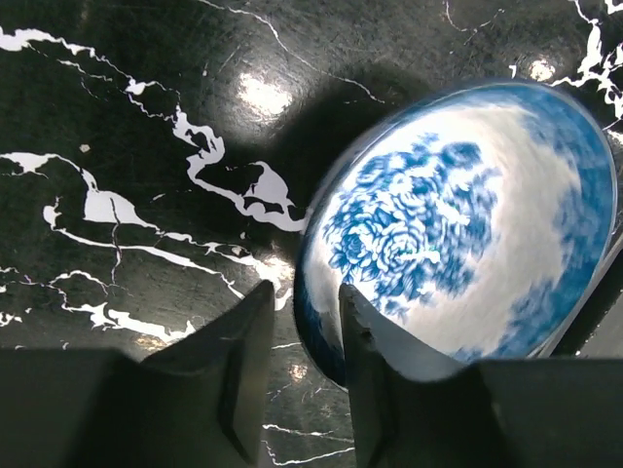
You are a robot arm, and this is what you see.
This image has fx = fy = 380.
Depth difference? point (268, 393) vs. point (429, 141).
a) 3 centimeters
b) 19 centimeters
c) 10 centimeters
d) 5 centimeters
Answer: d
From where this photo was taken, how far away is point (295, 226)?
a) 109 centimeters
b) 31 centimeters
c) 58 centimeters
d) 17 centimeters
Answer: d
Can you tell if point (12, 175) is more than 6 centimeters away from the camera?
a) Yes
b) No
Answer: a
